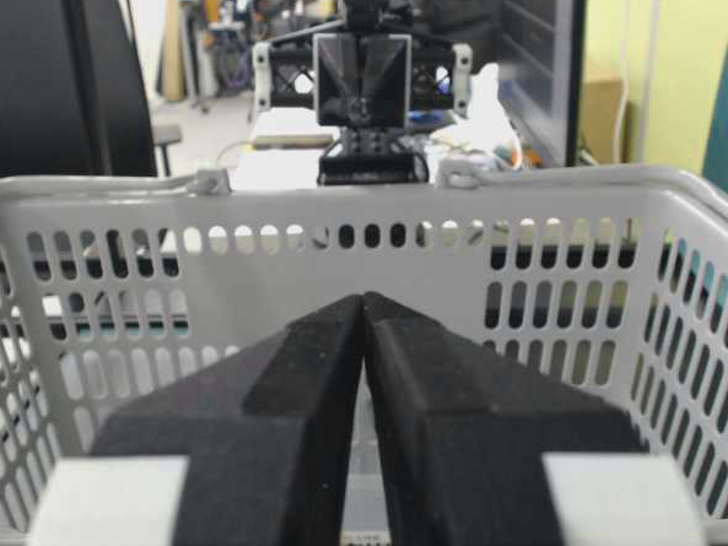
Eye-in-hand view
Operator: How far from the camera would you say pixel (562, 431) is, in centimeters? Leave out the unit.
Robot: 8.2
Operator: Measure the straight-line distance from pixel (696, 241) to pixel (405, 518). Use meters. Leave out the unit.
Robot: 0.347
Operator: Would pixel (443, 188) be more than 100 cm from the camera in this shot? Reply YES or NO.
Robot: NO
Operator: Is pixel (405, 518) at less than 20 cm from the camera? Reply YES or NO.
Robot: YES
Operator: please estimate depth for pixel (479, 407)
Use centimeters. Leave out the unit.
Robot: 8.9
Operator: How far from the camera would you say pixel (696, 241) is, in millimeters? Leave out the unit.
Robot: 409
